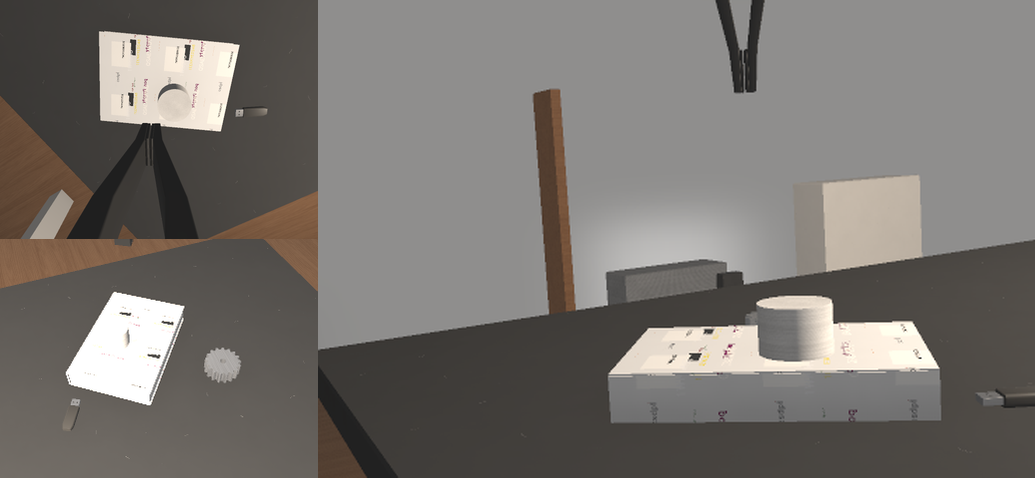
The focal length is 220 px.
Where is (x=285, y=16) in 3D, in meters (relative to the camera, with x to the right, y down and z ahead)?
(0.175, -0.142, 0.302)

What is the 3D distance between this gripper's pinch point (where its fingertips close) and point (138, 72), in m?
0.165

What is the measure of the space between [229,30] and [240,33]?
0.017 m

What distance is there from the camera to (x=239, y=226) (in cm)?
171.4

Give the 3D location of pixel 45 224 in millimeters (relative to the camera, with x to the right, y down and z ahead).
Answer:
(-703, 650, 1360)

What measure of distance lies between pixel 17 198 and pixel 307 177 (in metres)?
1.906

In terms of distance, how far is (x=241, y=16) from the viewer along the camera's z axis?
304mm

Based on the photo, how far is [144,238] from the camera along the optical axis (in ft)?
1.548

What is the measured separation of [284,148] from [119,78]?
11.96 inches

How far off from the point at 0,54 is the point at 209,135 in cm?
35.2

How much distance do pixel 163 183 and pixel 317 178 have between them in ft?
1.409

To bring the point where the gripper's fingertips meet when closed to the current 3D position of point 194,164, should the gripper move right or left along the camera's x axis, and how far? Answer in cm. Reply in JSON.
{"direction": "right", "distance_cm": 7.0}

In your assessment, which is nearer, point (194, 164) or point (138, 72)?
point (138, 72)

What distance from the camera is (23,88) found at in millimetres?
351

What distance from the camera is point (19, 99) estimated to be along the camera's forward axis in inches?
14.12

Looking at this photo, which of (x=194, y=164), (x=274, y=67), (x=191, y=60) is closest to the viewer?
(x=191, y=60)

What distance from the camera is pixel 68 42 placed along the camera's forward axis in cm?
32.2

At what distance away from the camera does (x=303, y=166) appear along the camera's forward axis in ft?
1.292

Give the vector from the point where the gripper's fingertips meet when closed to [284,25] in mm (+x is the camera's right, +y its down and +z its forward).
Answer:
(181, -144, 142)

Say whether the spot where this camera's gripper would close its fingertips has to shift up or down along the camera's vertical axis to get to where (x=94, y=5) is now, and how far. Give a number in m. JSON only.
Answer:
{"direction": "up", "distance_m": 0.170}

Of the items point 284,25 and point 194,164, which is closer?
point 284,25

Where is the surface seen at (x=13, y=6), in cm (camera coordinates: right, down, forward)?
(-20.3, -15.8, 30.6)

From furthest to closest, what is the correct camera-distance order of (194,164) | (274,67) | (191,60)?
1. (194,164)
2. (274,67)
3. (191,60)

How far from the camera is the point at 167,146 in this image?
38.4cm

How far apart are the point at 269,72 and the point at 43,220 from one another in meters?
1.523

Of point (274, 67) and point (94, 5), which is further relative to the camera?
point (274, 67)

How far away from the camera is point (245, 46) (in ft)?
1.046
